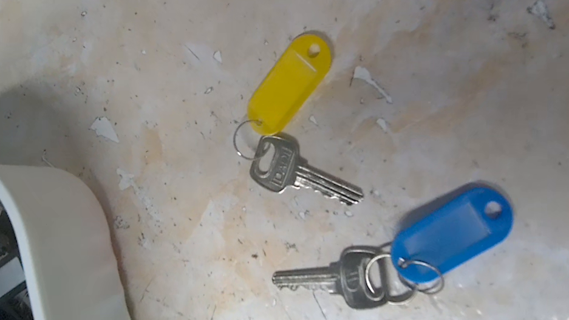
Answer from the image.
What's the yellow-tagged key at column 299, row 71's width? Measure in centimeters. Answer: ~2.1 centimeters
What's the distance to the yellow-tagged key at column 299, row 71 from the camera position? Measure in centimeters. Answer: ~18.4 centimeters
